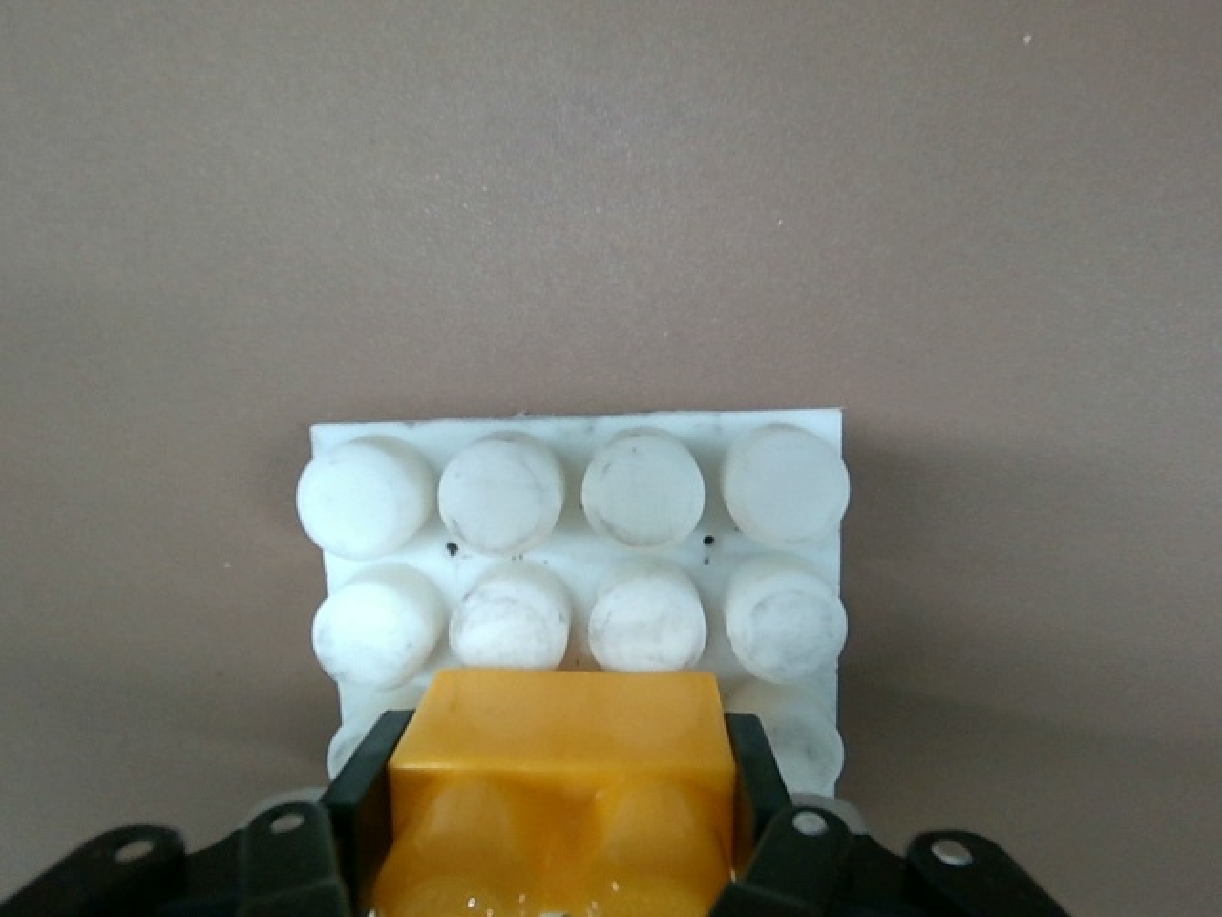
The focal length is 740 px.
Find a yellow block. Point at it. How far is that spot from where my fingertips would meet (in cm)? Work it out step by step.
Where the fingertips would meet: at (570, 746), depth ≈ 16.4 cm
Yellow block: at (560, 755), depth ≈ 13.0 cm
Forward = object depth - fingertip depth = 13.0 - 16.4 = -3.4 cm
Right of the fingertips ≈ 0.0 cm
Down from the fingertips ≈ -1.1 cm
Total distance = √(forward² + right² + down²) = √((-3.4)² + 0.0² + (-1.1)²) = 3.6 cm
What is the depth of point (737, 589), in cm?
17.5
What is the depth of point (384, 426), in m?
0.181
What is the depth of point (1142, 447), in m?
0.181
